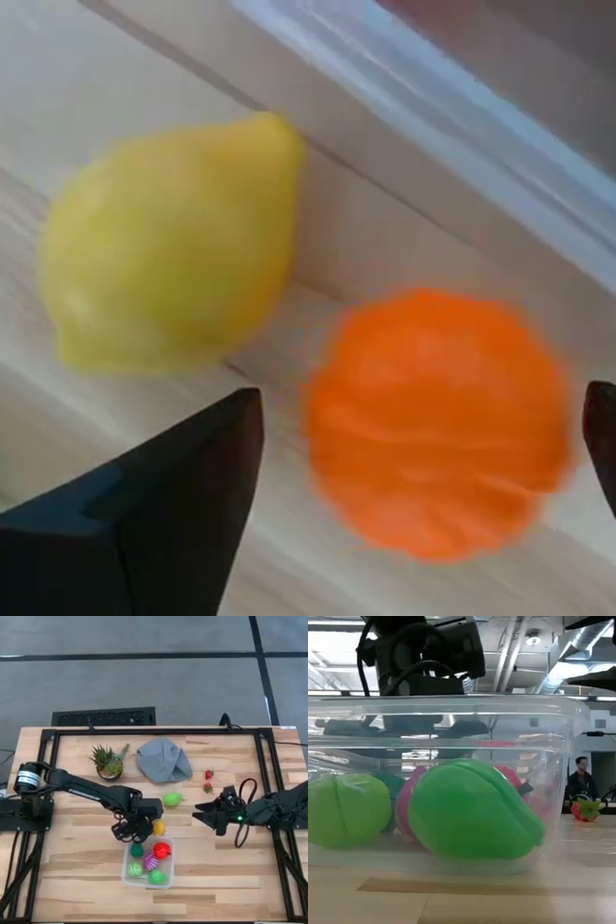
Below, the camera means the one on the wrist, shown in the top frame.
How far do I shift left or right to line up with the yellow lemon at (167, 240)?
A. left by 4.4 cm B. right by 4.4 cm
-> A
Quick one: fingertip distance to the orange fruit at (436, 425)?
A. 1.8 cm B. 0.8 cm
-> A
